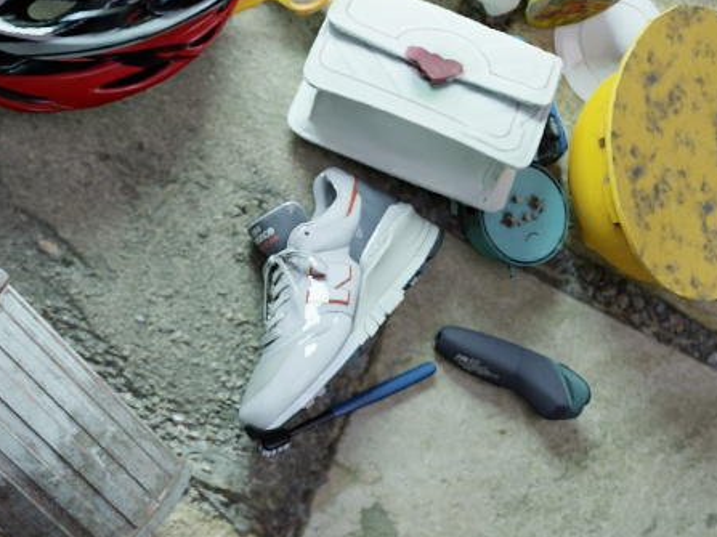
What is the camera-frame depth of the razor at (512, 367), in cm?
123.7
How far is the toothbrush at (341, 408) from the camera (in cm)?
117.6
